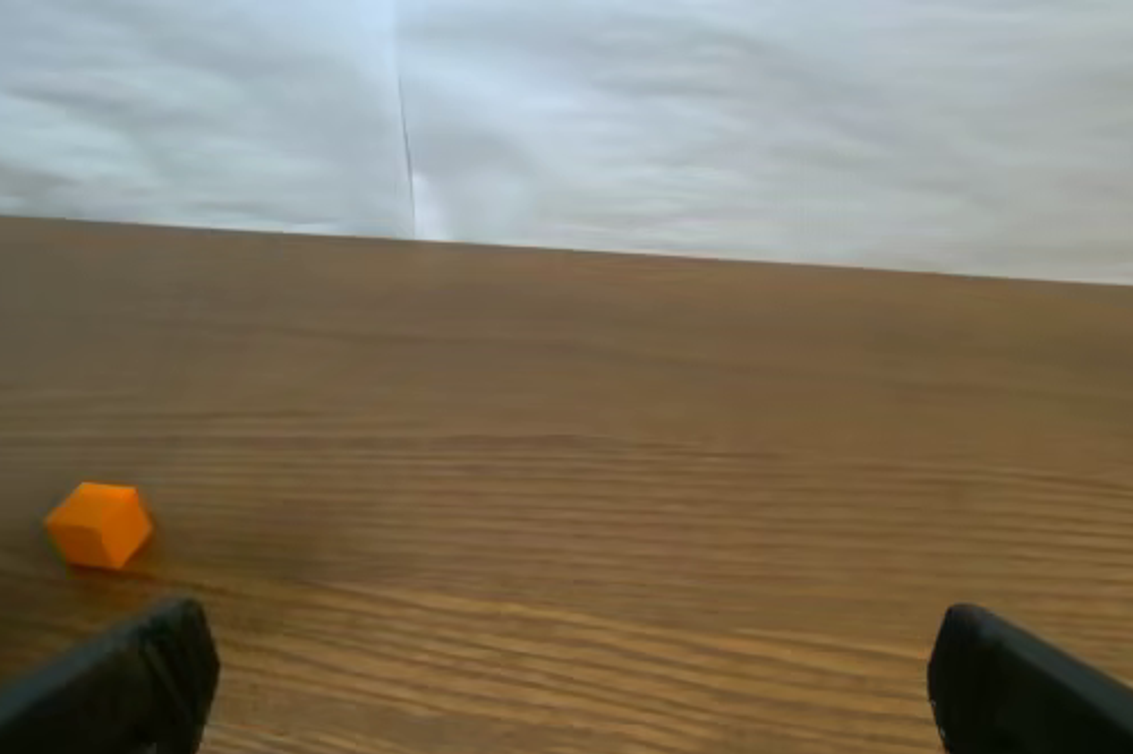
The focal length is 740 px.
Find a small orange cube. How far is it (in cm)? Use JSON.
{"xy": [98, 524], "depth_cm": 31.8}
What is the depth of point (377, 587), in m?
0.322
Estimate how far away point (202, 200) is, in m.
0.659
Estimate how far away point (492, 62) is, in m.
0.555
